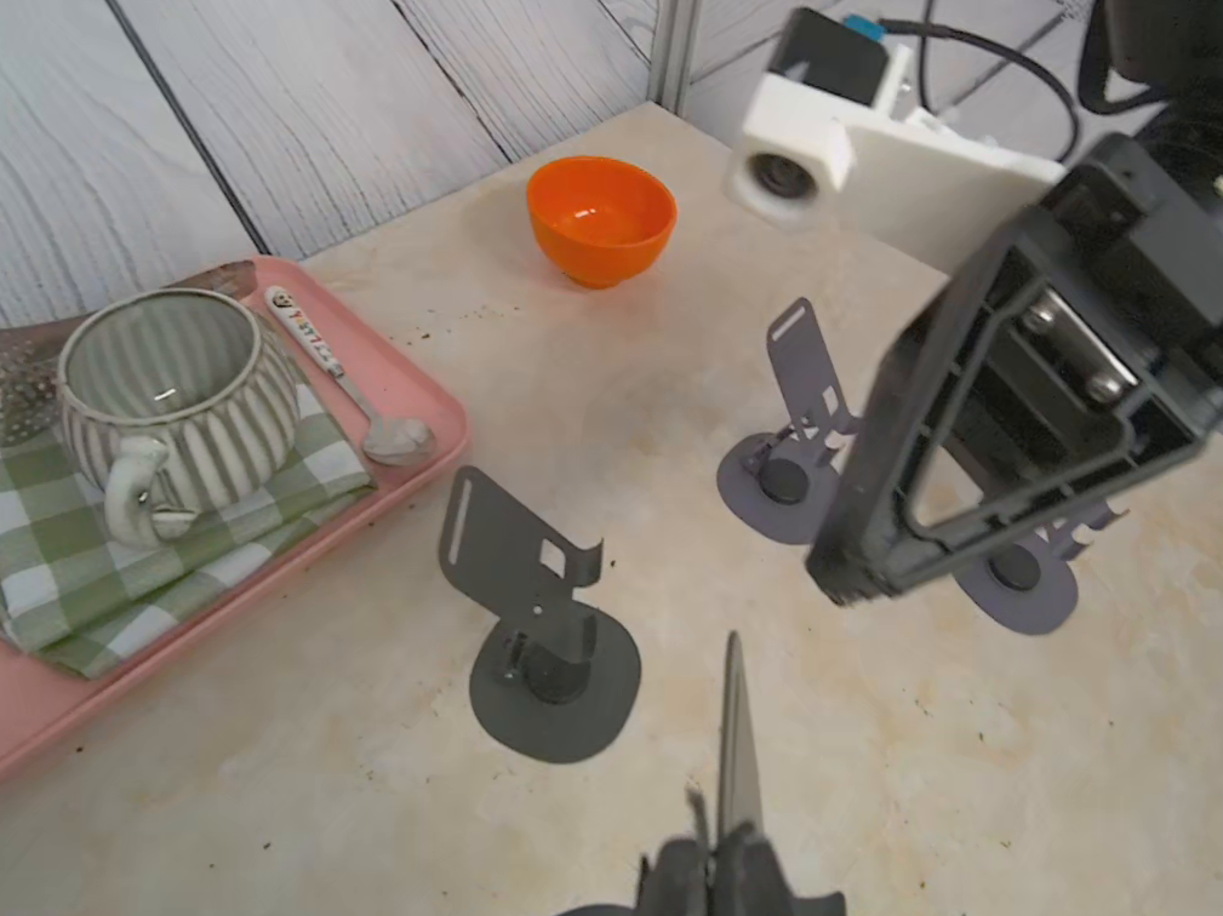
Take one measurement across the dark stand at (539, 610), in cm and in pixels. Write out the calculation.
Actual size ~ 12.5 cm
Endpoints: (514, 498), (573, 762)
Size in pixels = sqrt((573 - 514)**2 + (762 - 498)**2) = 271 px
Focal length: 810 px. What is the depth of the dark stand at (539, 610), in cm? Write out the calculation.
Distance from the camera = focal length * actual size / size in pixels = 810 * 12.5 / 271 = 37.4 cm
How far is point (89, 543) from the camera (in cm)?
38.2
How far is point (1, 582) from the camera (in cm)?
36.6
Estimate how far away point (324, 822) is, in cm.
34.7
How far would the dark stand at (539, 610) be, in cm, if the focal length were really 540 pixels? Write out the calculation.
Distance from the camera = focal length * actual size / size in pixels = 540 * 12.5 / 271 = 24.9 cm
